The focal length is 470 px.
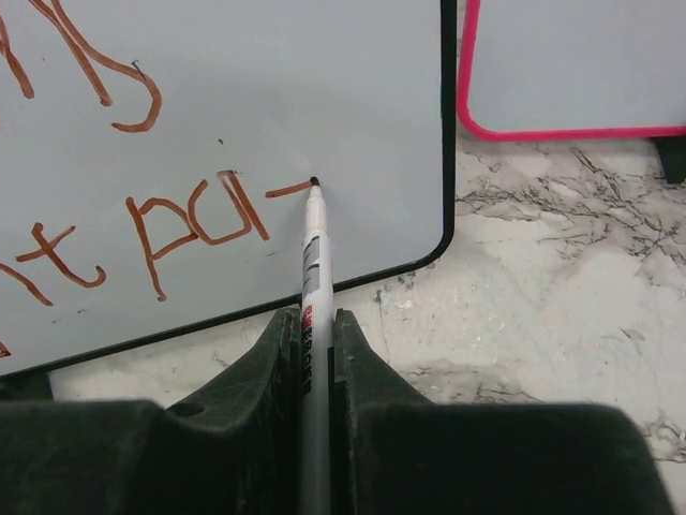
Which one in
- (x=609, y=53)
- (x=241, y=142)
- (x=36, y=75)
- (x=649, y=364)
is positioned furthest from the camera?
(x=649, y=364)

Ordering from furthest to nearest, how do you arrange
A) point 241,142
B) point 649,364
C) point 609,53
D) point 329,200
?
1. point 649,364
2. point 609,53
3. point 329,200
4. point 241,142

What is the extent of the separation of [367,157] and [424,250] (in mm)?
66

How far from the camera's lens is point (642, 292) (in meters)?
0.271

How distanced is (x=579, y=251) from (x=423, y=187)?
0.126 m

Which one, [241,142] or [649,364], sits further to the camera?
[649,364]

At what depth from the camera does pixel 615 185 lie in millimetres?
283

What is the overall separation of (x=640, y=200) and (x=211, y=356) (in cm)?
27.0

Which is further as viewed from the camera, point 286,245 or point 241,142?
point 286,245

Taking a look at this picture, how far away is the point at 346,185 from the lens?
0.649 feet

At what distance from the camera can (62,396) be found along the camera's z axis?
0.248 meters

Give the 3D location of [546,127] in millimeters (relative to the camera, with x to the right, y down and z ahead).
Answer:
(115, -74, 263)

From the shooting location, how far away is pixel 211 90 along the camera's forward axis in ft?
0.519

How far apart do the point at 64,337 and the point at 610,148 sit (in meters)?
0.323

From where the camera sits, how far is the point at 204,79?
0.509 feet

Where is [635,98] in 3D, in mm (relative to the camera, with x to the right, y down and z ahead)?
(159, -87, 253)

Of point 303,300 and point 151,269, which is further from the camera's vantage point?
point 151,269

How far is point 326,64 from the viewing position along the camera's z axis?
0.161m

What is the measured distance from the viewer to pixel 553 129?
0.264m

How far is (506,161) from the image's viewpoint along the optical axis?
28.3 centimetres

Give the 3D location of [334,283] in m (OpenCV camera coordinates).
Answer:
(-0.004, 0.013, 0.235)

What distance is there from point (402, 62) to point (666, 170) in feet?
0.671

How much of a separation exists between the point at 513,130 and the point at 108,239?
0.714ft
